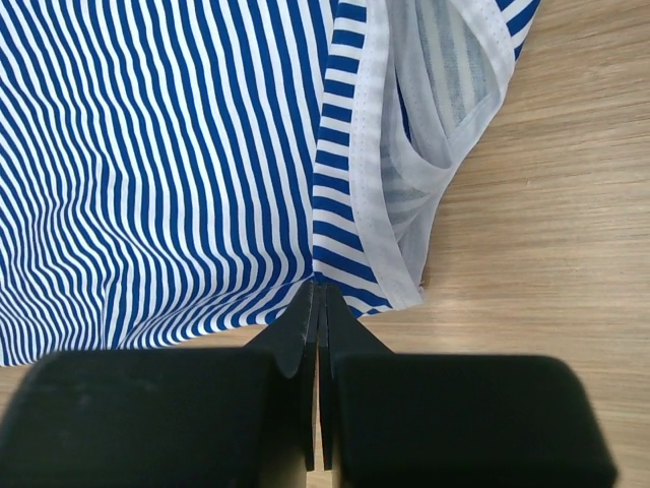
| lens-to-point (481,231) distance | 7 inches. |
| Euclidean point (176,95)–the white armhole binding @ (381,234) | 5 inches. |
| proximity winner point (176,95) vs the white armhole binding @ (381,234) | The white armhole binding @ (381,234). |
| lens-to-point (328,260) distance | 7 inches. |
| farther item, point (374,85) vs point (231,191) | Point (231,191). |
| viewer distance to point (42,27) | 9 inches. |
